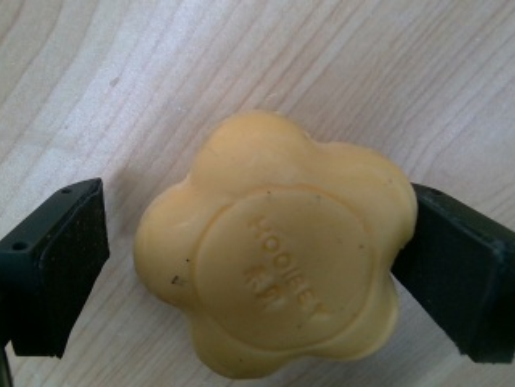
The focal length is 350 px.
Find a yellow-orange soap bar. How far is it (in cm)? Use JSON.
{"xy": [272, 237], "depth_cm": 6.8}
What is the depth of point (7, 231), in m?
0.112
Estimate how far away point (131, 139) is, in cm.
10.3
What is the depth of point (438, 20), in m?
0.091
